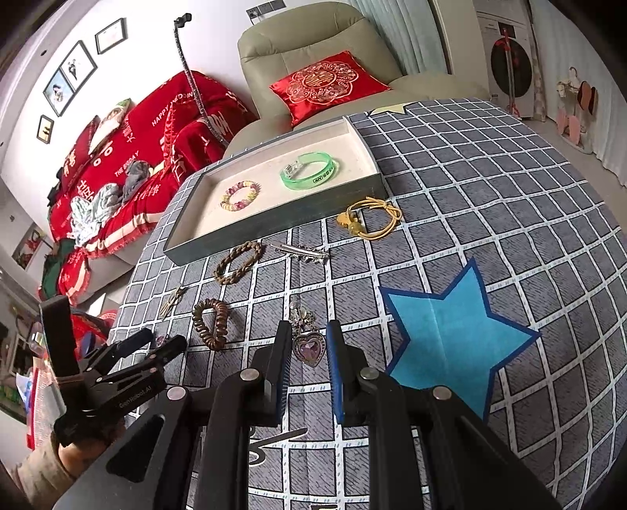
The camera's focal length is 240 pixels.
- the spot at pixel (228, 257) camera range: 0.271m
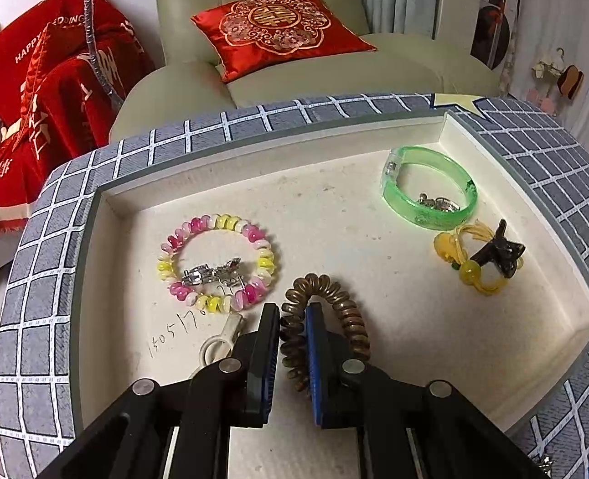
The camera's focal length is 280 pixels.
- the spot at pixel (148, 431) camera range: 0.052m
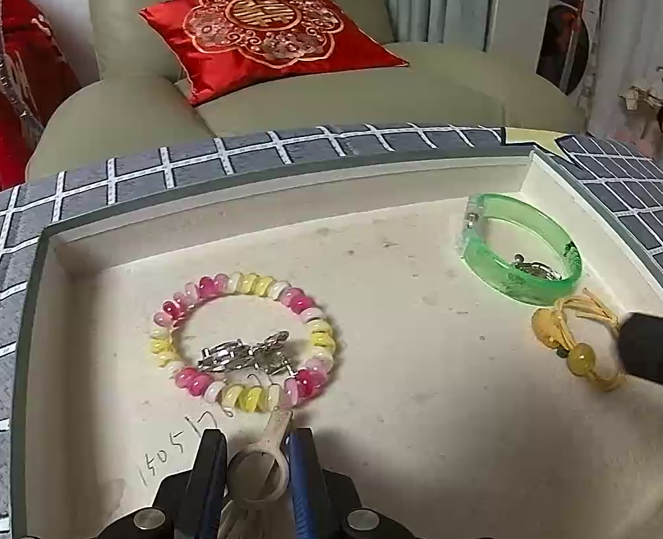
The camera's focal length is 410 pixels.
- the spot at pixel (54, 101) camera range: 0.865m
